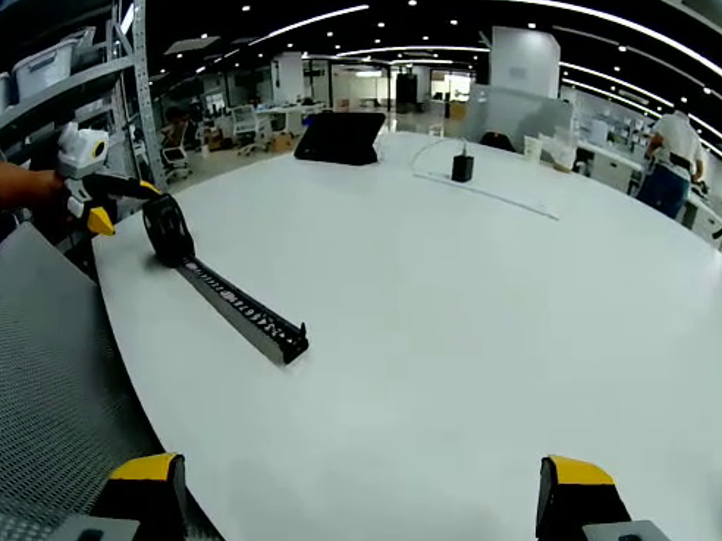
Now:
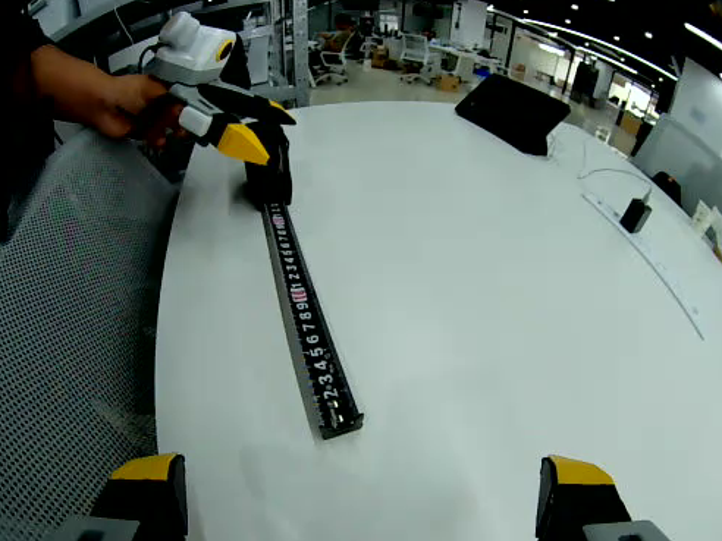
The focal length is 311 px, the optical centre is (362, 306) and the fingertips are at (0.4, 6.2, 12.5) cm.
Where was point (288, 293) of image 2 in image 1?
[221, 297]
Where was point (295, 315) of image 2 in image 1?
[235, 307]
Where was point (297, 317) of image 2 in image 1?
[236, 308]
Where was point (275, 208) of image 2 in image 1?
[186, 260]
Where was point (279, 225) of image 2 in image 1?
[193, 267]
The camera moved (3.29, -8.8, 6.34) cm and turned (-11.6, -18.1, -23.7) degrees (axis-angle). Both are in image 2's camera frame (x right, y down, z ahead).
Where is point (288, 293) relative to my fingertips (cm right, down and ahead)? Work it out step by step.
Same point in image 1: (221, 297)
Lens distortion: small
With the camera's turn undone = (221, 297) rotated by (11.6, 18.1, 23.7) degrees = (349, 203)
Parallax in y = 203 - 293 = -90 px
Pixels from centre = 203 - 306 = -103 px
Depth = (focal length · move down - pixels from centre · move ahead) / parallax = (311 · (-8.8) - (-103) · 6.34) / (-90) = (-2736.8 - (-653.02)) / (-90) = -2083.78 / (-90) = 23.2 cm
Right of the camera = (x - centre x) · depth / focal length = (288 - 362) · 23.2 / 311 = -5.5 cm
Down from the camera = (y - centre y) · depth / focal length = (293 - 306) · 23.2 / 311 = -1.0 cm
Offset = (right, down, depth) - fingertips = (-5.5, -1.0, 23.2) - (0.4, 6.2, 12.5) = (-5.9, -7.2, 10.7) cm
Would the fingertips close on that exact spot? no
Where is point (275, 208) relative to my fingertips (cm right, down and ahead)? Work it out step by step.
Same point in image 1: (186, 260)
Lens distortion: too large to triangulate
Depth ≈ 29.1 cm
Right of the camera ≈ -8.7 cm
Down from the camera ≈ -9.7 cm
Offset = (right, down, depth) - fingertips = (-8.7, -9.7, 29.1) - (0.4, 6.2, 12.5) = (-9.1, -15.9, 16.6) cm
Would the fingertips close on that exact spot? no
